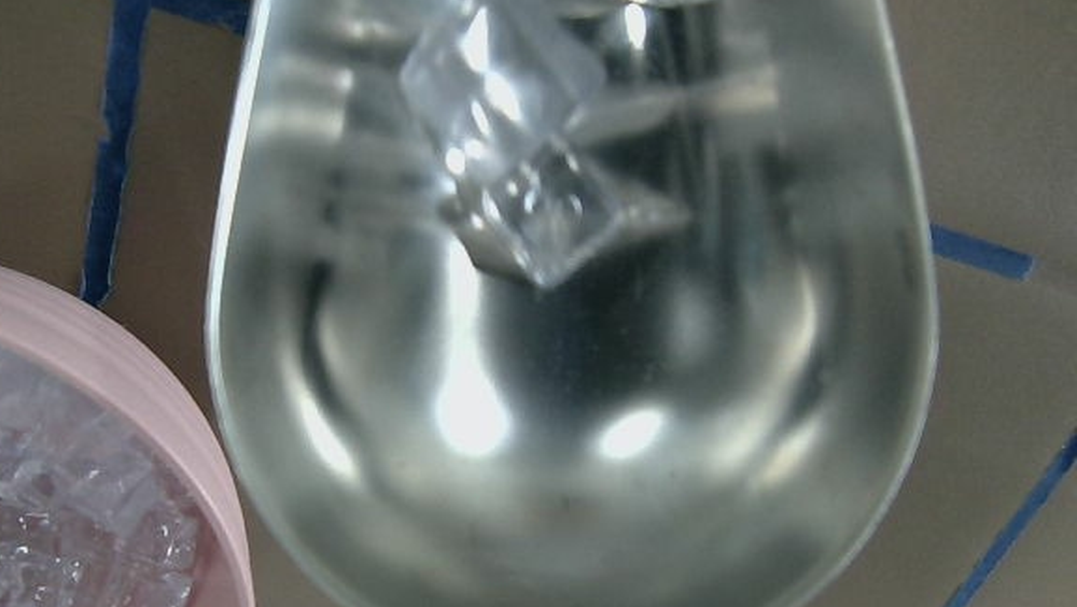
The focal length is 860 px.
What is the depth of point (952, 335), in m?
0.34
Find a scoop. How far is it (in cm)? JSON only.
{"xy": [573, 424], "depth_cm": 14.8}
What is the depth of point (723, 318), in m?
0.15
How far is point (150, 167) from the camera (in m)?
0.28
